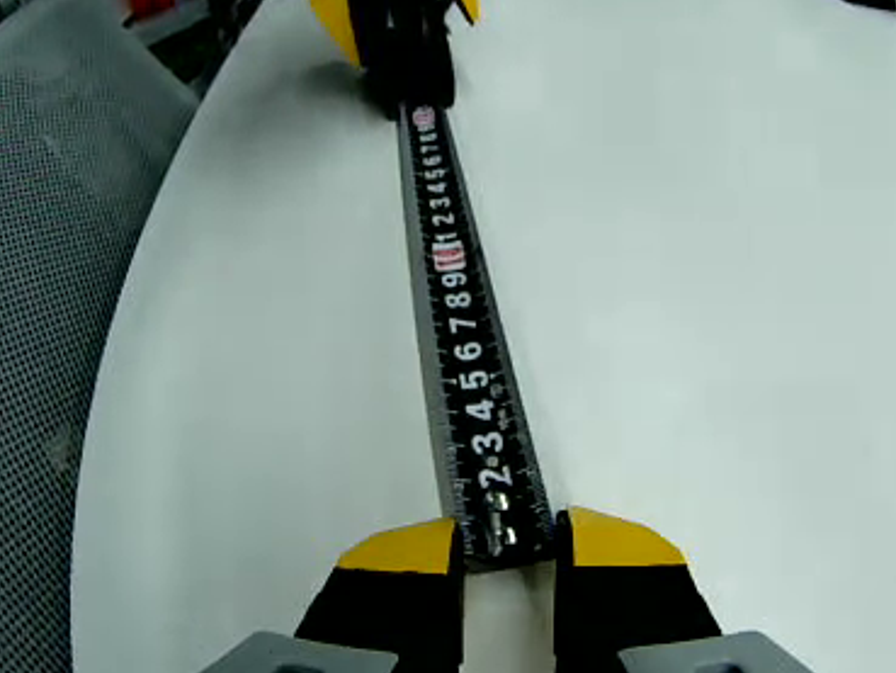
Width of the tape measure near x=481, y=431 greater than 5cm? (yes/no) Answer: no
Compute the depth of the tape measure near x=481, y=431 in camera coordinates. Report lengths in centimetres. No need to be exact. Answer: 13cm
